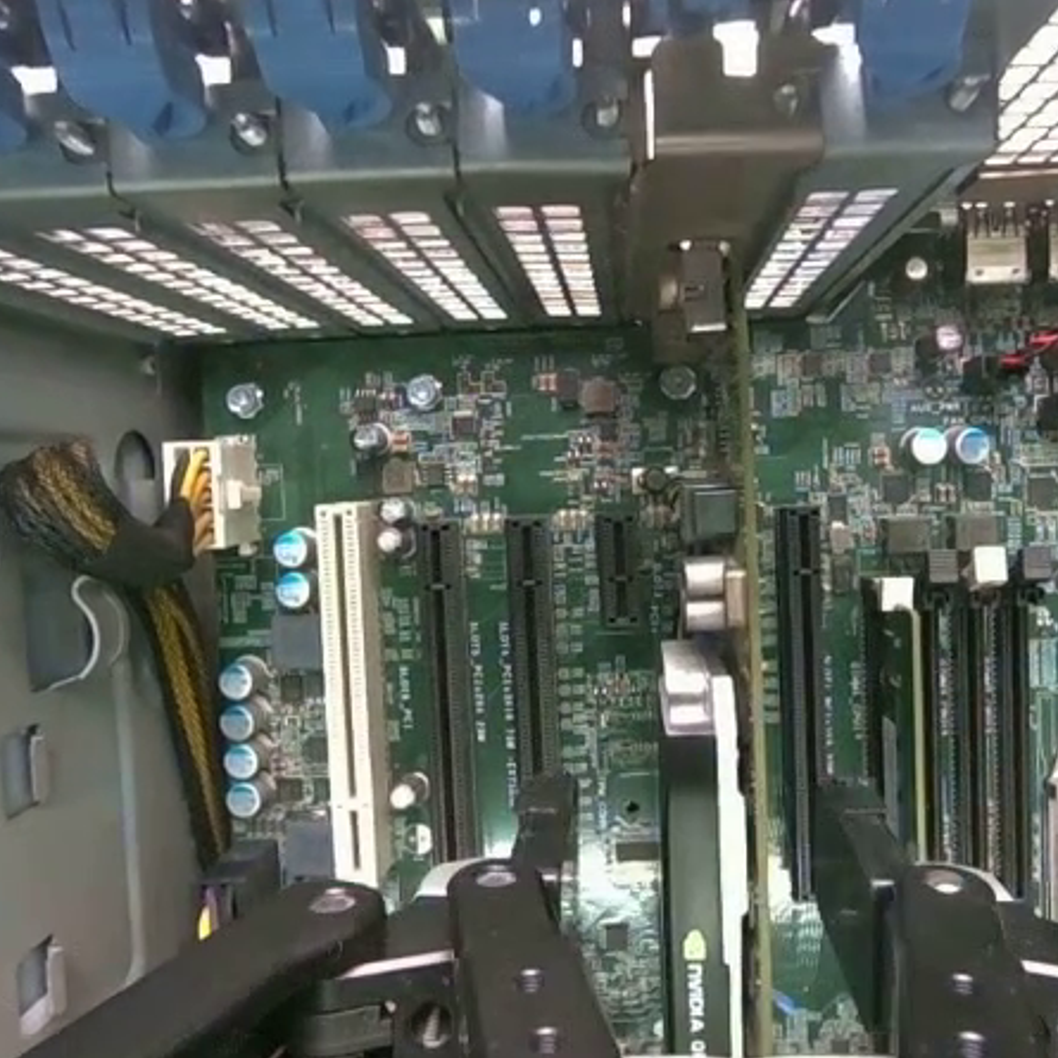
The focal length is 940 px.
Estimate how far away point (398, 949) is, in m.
0.09
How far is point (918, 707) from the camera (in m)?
0.21
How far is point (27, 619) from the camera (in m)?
0.16
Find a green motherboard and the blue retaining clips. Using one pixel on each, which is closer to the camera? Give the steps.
Green motherboard: pixel (557, 526), depth ≈ 21.7 cm
Blue retaining clips: pixel (296, 29), depth ≈ 9.3 cm
Comparison: 9.3 < 21.7
Closer to the camera: blue retaining clips
